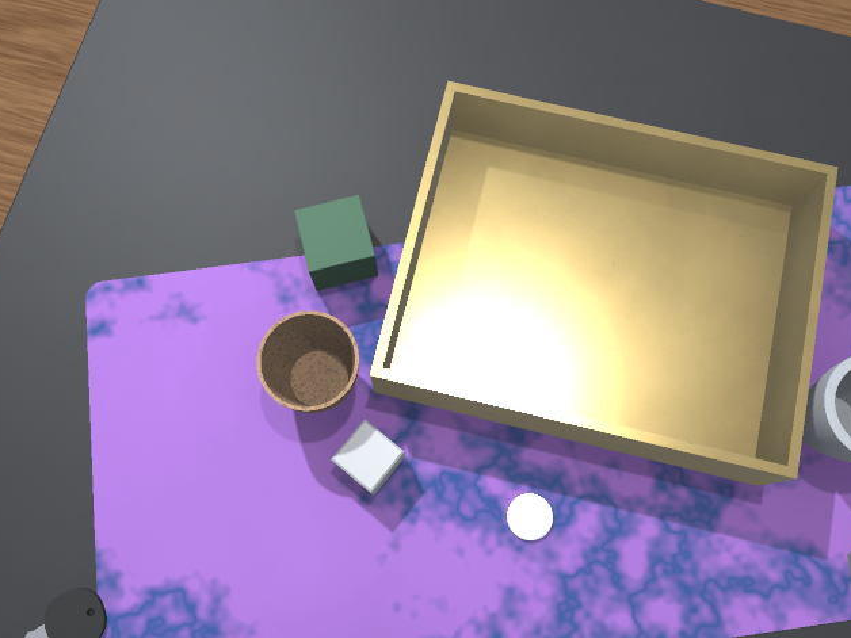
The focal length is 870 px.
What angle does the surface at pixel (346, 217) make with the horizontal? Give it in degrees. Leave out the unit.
0
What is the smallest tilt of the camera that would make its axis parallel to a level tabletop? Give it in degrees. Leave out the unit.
75
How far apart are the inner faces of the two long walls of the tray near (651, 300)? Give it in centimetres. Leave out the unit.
15
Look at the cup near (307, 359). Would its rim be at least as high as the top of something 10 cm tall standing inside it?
no
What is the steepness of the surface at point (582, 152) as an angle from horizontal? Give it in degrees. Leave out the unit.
88
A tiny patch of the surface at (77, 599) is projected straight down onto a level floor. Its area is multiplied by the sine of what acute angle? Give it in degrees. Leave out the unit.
90
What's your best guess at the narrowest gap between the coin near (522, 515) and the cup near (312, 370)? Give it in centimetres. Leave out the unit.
10
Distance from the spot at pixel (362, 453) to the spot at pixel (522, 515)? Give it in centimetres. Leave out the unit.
9
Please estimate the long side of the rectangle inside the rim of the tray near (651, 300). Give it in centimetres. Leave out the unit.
19
